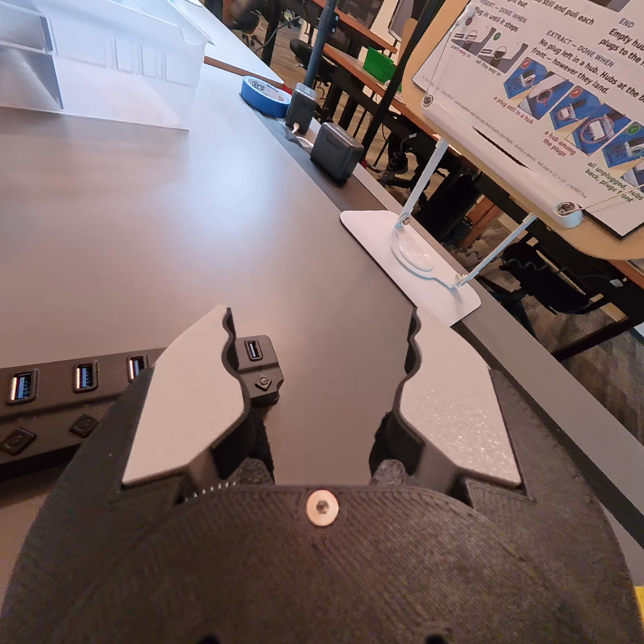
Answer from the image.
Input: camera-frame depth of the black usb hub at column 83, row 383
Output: 5.4 inches
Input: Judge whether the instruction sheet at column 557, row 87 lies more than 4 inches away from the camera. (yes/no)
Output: yes
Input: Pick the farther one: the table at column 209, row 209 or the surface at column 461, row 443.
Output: the table at column 209, row 209
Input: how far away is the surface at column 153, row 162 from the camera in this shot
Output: 11.6 inches
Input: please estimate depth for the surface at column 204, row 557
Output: 1.7 inches
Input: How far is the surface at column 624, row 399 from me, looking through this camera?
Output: 82.2 inches
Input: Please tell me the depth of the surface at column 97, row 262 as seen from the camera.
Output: 7.8 inches
